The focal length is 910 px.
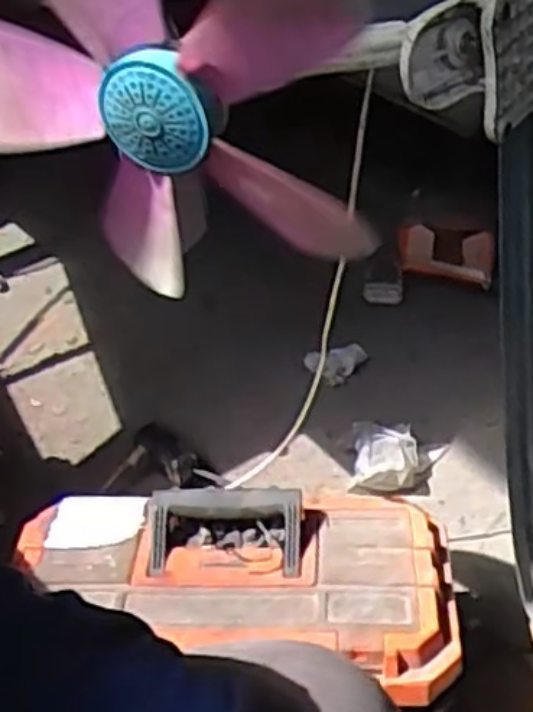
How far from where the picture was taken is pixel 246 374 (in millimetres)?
1339

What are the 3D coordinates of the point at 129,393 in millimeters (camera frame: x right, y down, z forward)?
(-213, 59, 1440)

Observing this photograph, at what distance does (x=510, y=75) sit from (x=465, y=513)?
2.107ft

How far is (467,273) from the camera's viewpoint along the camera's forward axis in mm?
1347

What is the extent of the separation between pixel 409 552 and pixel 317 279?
0.488 meters

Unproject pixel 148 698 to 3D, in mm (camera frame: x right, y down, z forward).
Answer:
(-45, 132, 354)

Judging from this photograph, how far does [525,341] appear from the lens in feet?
2.477

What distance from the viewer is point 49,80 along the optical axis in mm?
579

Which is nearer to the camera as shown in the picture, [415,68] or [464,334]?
[415,68]

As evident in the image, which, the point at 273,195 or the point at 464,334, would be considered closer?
the point at 273,195

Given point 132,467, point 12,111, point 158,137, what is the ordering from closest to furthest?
point 158,137, point 12,111, point 132,467

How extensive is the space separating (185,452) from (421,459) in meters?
0.290

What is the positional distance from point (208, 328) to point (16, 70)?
0.744 m

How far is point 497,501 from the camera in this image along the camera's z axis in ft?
3.581

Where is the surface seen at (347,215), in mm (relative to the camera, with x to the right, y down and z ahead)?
(49, -85, 551)

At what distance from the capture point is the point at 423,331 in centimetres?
128.4

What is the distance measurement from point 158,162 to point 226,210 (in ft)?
1.822

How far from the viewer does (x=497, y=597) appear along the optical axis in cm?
97.9

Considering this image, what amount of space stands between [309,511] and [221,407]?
0.570m

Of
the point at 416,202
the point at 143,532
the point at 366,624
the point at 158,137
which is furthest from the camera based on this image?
the point at 416,202

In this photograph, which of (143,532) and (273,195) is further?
(143,532)

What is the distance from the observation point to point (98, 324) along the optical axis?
141.4 centimetres

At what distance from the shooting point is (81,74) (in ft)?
1.850
